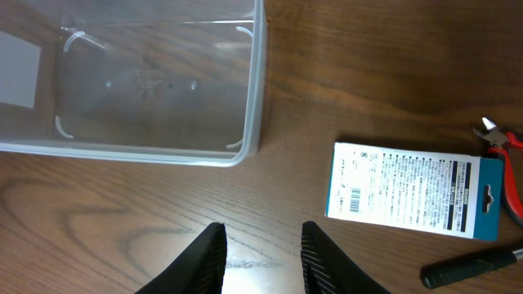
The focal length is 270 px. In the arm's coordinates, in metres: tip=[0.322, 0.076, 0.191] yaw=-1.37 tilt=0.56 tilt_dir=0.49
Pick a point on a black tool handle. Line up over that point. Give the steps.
Black tool handle: pixel (469, 265)
Going straight down, the gripper lands at: (292, 196)
Error right in the image ≈ 0.167 m
Error up in the image ≈ -0.062 m
Image right, in the arm's axes = (cos(yaw), sin(yaw)) = (cos(-1.37), sin(-1.37)) = (0.199, -0.980)
Image up, in the arm's axes = (-sin(yaw), cos(yaw)) = (0.980, 0.199)
Move = error right × image right + error up × image up = 0.167 × (0.199, -0.980) + (-0.062) × (0.980, 0.199) = (-0.028, -0.176) m
New position = tip + move = (0.322, 0.076) + (-0.028, -0.176) = (0.294, -0.100) m
Distance to move = √((-0.028)² + (-0.176)²) = 0.178 m
Already lined up (within 0.02 m)? 0.178 ≥ 0.02, so no
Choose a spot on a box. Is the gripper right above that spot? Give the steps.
Box: pixel (414, 190)
Going straight down, the gripper lands at: (292, 196)
Error right in the image ≈ 0.117 m
Error up in the image ≈ 0.009 m
Image right, in the arm's axes = (cos(yaw), sin(yaw)) = (cos(-1.37), sin(-1.37)) = (0.199, -0.980)
Image up, in the arm's axes = (-sin(yaw), cos(yaw)) = (0.980, 0.199)
Move = error right × image right + error up × image up = 0.117 × (0.199, -0.980) + 0.009 × (0.980, 0.199) = (0.032, -0.113) m
New position = tip + move = (0.322, 0.076) + (0.032, -0.113) = (0.354, -0.037) m
Distance to move = √(0.032² + (-0.113)²) = 0.117 m
Lined up (within 0.02 m)? 0.117 ≥ 0.02, so no
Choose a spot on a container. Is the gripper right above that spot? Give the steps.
Container: pixel (133, 73)
Going straight down, the gripper lands at: (292, 196)
Error right in the image ≈ -0.203 m
Error up in the image ≈ 0.152 m
Image right, in the arm's axes = (cos(yaw), sin(yaw)) = (cos(-1.37), sin(-1.37)) = (0.199, -0.980)
Image up, in the arm's axes = (-sin(yaw), cos(yaw)) = (0.980, 0.199)
Move = error right × image right + error up × image up = -0.203 × (0.199, -0.980) + 0.152 × (0.980, 0.199) = (0.109, 0.229) m
New position = tip + move = (0.322, 0.076) + (0.109, 0.229) = (0.431, 0.305) m
Distance to move = √(0.109² + 0.229²) = 0.254 m
Lined up (within 0.02 m)? 0.254 ≥ 0.02, so no
